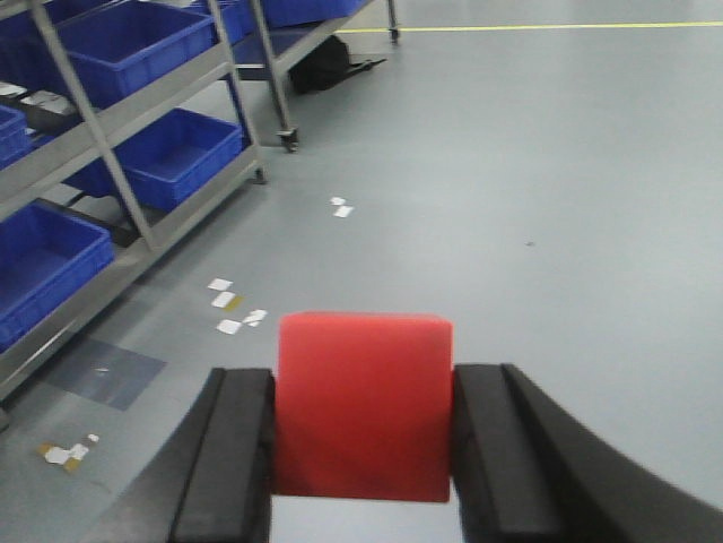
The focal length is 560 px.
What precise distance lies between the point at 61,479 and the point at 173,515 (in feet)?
4.886

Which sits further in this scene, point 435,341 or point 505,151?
point 505,151

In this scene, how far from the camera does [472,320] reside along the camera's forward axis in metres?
1.468

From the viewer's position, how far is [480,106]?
7.994ft

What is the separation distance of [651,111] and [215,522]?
7.952 ft

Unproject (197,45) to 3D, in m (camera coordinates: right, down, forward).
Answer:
(-0.529, -0.673, 1.833)

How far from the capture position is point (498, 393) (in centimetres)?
10.7

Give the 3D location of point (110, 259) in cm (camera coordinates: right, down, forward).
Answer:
(-73.3, 2.0, 165.4)

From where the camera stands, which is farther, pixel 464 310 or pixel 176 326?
pixel 176 326

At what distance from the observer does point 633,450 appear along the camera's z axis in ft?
3.701

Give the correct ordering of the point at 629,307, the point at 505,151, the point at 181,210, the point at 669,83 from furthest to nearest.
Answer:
the point at 669,83 → the point at 505,151 → the point at 181,210 → the point at 629,307

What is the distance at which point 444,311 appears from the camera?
1.514 metres

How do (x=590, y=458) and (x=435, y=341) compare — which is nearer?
(x=590, y=458)

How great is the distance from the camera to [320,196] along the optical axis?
6.884 ft

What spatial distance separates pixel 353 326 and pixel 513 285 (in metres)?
1.494

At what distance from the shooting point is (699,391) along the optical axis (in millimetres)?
1201

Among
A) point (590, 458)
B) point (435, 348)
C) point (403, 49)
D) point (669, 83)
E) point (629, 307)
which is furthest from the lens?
point (403, 49)

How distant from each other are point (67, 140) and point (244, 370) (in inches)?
63.03

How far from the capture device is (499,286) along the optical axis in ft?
5.085

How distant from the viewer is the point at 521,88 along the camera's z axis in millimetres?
2503

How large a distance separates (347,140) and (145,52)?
0.964 meters

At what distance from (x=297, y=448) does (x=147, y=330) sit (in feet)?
5.540

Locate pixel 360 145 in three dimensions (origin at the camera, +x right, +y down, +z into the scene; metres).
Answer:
(0.004, -0.452, 2.355)
